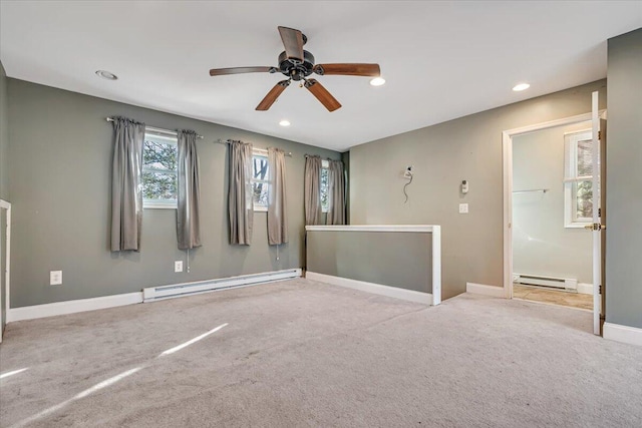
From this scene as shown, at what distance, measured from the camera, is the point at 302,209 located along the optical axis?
17.9 ft

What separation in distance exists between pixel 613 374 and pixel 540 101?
2.93 metres

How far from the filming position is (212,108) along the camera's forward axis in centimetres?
382

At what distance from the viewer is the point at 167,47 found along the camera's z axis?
247cm

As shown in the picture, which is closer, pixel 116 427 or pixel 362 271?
pixel 116 427

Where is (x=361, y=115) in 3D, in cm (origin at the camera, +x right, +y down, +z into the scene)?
(57, -138, 413)

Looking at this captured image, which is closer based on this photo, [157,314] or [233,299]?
[157,314]

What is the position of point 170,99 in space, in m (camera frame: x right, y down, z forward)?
(-1.81, -1.37, 3.53)

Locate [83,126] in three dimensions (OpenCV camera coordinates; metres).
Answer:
(-2.72, -1.00, 3.38)

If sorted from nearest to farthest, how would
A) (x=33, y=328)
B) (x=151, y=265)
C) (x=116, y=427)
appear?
(x=116, y=427)
(x=33, y=328)
(x=151, y=265)

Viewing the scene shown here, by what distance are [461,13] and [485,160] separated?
90.4 inches

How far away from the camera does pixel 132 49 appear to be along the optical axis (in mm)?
2498

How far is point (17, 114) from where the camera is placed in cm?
302

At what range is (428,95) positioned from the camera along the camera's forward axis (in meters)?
3.46

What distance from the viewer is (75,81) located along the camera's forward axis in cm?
307

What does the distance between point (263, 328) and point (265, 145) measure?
322 cm

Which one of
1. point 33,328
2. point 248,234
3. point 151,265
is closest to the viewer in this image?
point 33,328

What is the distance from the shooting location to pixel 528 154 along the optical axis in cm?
481

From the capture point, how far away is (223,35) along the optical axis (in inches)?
91.0

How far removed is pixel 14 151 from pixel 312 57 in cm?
319

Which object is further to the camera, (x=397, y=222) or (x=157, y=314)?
(x=397, y=222)

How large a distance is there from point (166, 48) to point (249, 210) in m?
2.54

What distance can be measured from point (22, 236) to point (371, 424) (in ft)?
12.3
